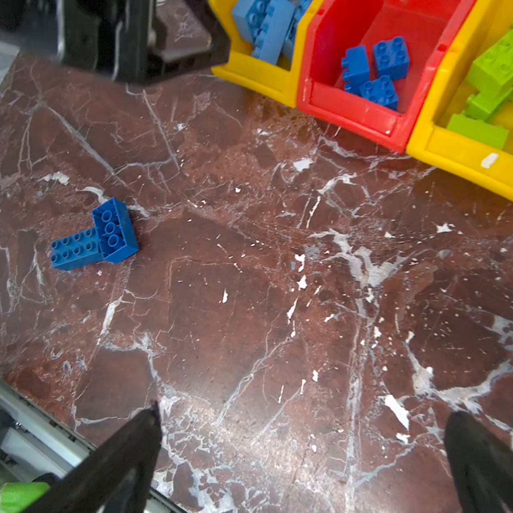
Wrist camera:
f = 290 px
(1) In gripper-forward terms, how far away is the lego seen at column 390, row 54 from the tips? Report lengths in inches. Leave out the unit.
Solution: 11.6
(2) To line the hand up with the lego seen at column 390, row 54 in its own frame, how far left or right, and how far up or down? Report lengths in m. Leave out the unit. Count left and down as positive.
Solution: (-0.100, -0.129)
